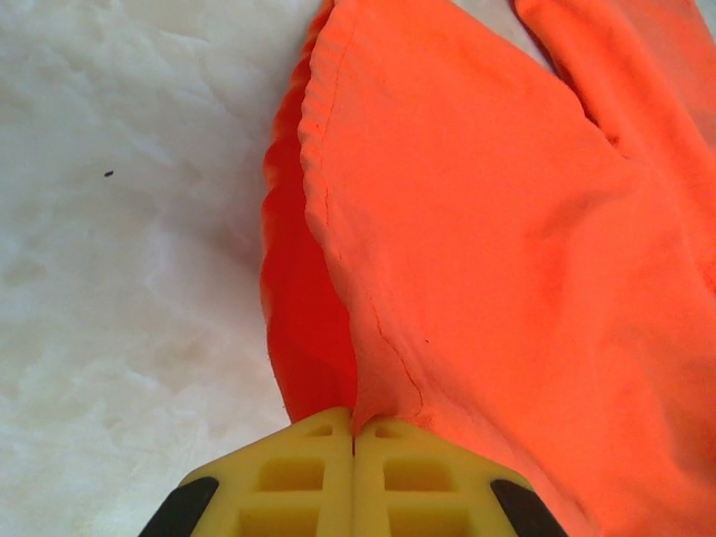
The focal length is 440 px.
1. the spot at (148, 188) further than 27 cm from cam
no
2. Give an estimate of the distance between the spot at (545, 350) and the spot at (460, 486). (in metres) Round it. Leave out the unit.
0.23
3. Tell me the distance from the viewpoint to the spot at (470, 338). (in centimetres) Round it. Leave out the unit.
25
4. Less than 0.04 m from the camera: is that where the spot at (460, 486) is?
no
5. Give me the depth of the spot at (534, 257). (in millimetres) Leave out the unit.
281
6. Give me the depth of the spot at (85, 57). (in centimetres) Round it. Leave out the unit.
19
